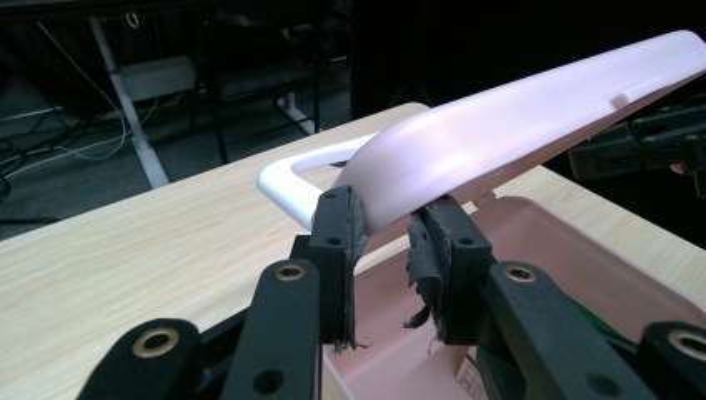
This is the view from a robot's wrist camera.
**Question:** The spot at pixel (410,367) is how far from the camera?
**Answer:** Approximately 0.317 m.

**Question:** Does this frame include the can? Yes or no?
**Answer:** no

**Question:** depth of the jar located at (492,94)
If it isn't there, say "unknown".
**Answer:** unknown

